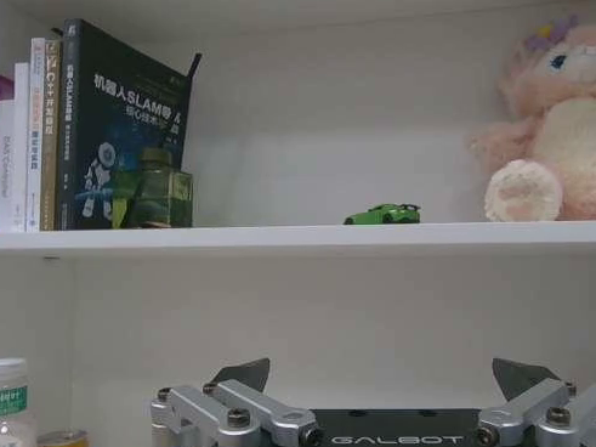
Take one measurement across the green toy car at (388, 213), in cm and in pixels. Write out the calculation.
Physical span: about 7.1 cm
Edges: (349, 215), (419, 213)
Span in pixels = sqrt((419 - 349)^2 + (215 - 213)^2) = 70 px
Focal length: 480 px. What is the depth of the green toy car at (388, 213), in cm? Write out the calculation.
Distance from the camera = focal length * physical span / span in pixels = 480 * 7.1 / 70 = 48.7 cm
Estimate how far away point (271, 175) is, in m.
0.698
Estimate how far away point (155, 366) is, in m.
0.723
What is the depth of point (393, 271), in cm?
66.1
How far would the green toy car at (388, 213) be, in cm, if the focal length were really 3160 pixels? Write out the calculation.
Distance from the camera = focal length * physical span / span in pixels = 3160 * 7.1 / 70 = 320.5 cm
